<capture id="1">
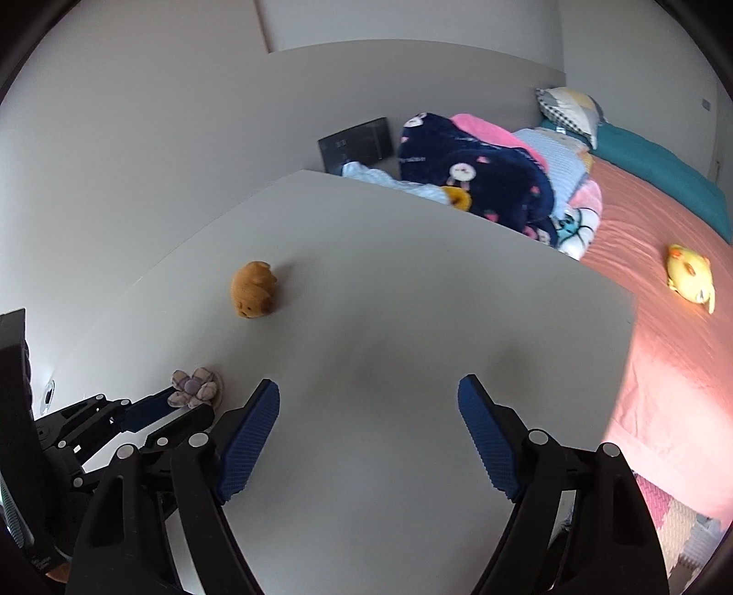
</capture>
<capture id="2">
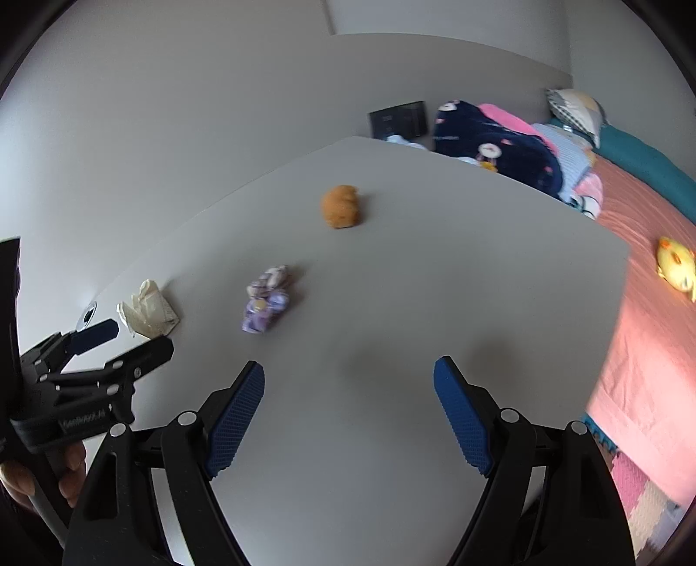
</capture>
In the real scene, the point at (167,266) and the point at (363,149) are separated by 35 centimeters, point to point.
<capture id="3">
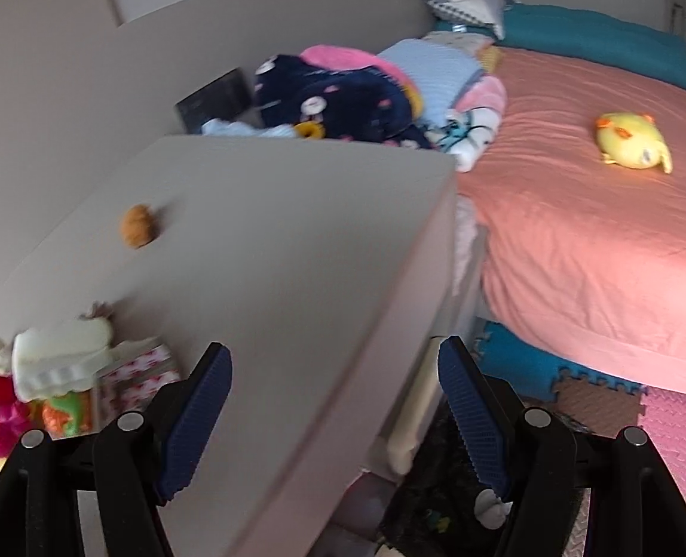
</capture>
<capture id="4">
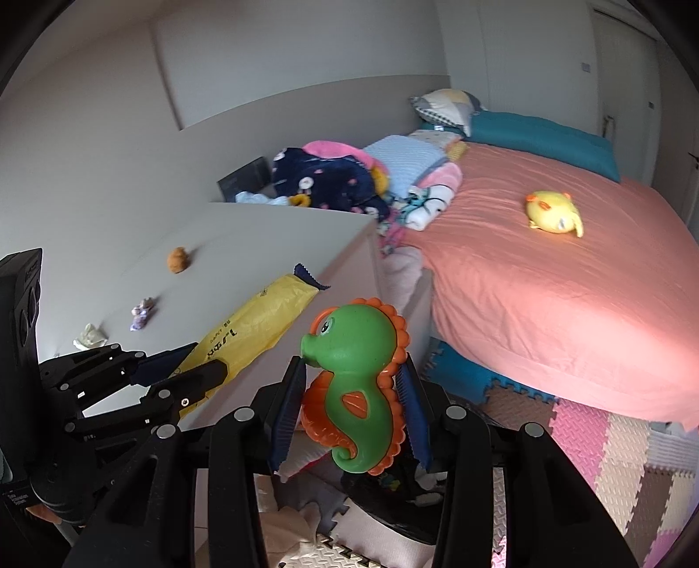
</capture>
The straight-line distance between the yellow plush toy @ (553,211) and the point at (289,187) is 81 centimeters.
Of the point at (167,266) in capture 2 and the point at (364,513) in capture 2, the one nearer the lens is the point at (364,513) in capture 2.
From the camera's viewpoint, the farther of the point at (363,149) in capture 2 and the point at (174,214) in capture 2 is the point at (363,149) in capture 2.
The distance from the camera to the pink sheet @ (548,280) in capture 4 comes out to 58 centimeters.
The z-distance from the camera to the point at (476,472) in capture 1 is 12 centimeters.
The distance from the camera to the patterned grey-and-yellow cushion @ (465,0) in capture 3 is 125 centimeters.
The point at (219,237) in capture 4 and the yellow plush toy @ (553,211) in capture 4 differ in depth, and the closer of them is the point at (219,237) in capture 4.
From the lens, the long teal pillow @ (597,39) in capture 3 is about 110 centimeters away.
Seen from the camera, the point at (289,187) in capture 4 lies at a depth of 67 centimeters.
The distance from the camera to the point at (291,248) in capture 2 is 25 centimeters.
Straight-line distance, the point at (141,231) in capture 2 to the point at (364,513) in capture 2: 45 centimeters.
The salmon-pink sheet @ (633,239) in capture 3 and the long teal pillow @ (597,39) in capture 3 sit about 128 centimeters from each other.
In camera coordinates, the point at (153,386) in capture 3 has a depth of 21 centimeters.
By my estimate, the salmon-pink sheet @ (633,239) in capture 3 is 57 centimeters from the camera.
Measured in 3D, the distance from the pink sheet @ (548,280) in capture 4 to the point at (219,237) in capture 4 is 78 centimeters.
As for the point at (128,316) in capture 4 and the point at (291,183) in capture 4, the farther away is the point at (291,183) in capture 4.
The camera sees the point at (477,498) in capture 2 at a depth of 9 centimeters.
